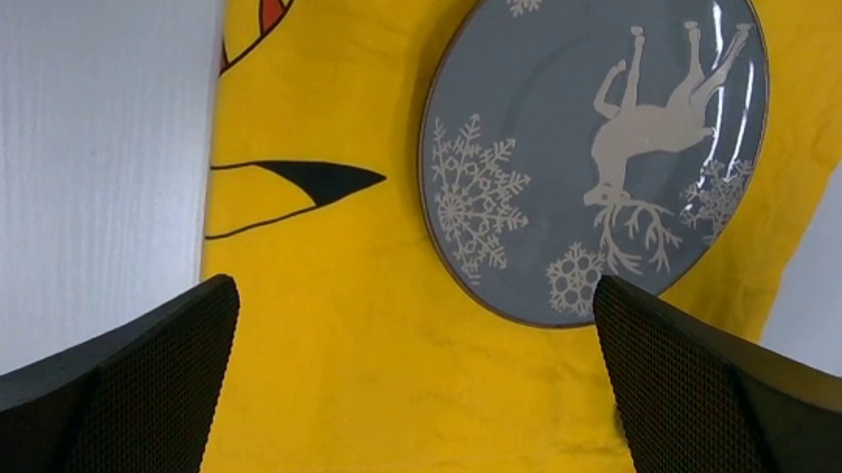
How far forward is the yellow cloth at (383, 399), measured from the fingertips along where the gripper points? No need to be exact. 0.06 meters
How much farther forward along the gripper's pointing direction is the plate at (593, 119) than the fingertips? No need to be exact. 0.17 meters
Exercise: find the lateral displacement from the fingertips to the yellow cloth. No need to be exact. left by 0.02 meters
how much left or right till im lined up with the plate
No need to be exact. right by 0.09 meters
